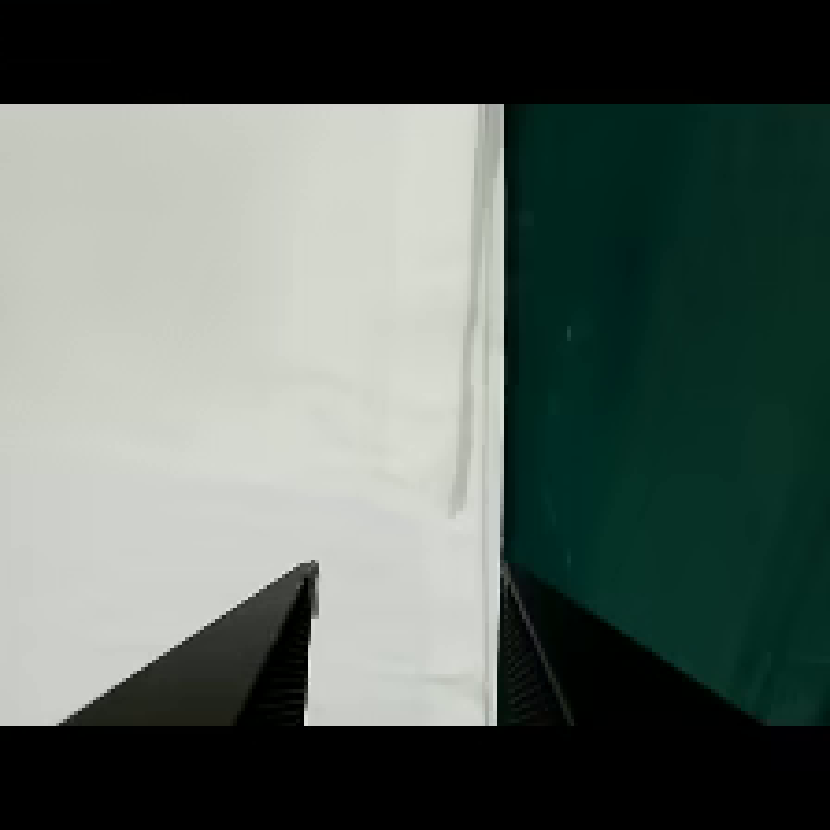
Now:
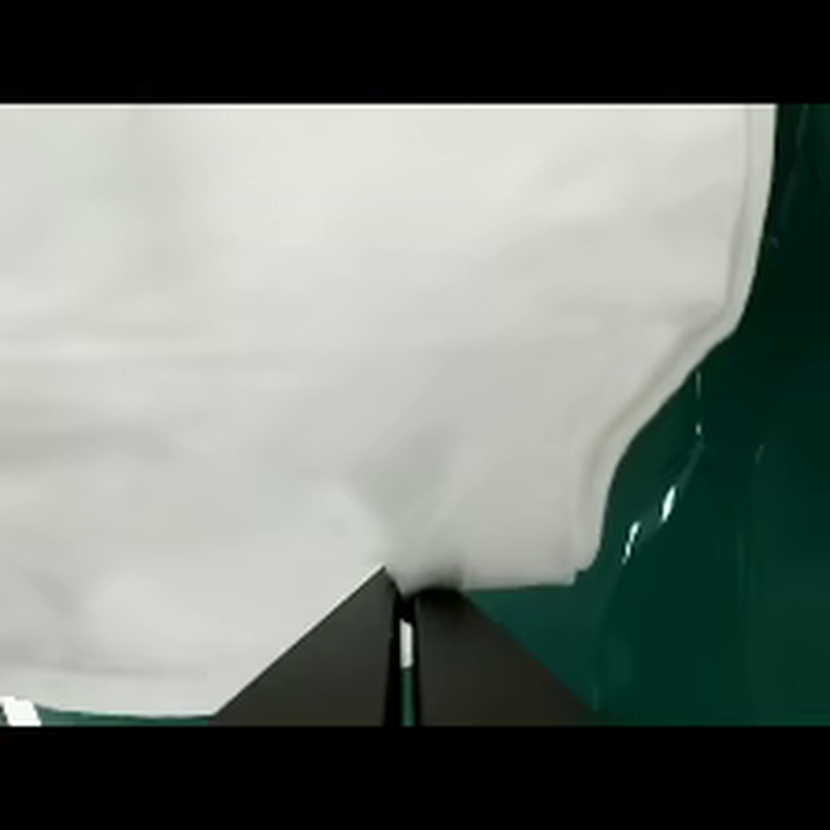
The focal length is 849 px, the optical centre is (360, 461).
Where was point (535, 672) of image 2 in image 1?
on the gripper
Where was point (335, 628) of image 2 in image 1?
on the gripper
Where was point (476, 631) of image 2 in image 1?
on the gripper
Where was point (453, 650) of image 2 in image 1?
on the gripper
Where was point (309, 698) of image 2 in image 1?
on the gripper
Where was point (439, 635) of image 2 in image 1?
on the gripper
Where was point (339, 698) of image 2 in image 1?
on the gripper
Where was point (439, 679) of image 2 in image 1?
on the gripper
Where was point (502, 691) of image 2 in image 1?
on the gripper
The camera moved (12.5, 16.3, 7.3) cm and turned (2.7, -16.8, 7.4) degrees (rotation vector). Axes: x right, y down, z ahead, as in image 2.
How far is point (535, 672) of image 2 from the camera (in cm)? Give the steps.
In image 1: it moves with the camera, so can't triangulate
Depth ≈ 12.0 cm
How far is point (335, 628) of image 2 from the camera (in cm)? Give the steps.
In image 1: it moves with the camera, so can't triangulate
Depth ≈ 13.6 cm
